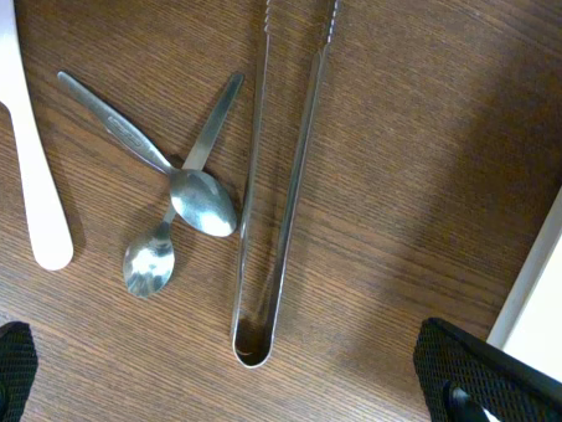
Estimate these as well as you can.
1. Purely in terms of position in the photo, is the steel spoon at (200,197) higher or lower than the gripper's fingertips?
higher
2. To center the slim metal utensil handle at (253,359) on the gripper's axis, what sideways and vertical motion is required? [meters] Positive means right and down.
0.015, 0.110
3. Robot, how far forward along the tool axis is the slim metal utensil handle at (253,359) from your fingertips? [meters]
0.095
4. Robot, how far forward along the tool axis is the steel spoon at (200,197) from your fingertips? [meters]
0.127
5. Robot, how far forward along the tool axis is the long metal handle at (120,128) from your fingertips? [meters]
0.153
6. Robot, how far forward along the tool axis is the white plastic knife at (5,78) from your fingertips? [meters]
0.162
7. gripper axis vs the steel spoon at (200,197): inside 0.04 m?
yes
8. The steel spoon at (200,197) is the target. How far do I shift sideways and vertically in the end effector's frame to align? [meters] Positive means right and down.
-0.014, 0.024
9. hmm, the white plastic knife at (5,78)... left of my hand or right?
left
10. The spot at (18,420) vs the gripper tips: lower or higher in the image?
lower
